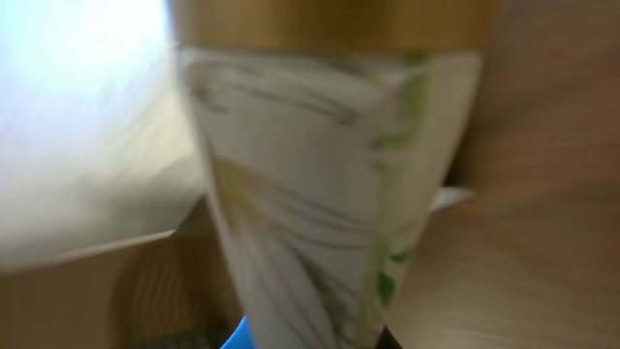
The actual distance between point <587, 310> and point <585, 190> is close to 5.0 cm.
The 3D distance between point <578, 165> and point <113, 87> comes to 27.5 cm.
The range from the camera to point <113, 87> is 22.7 cm.
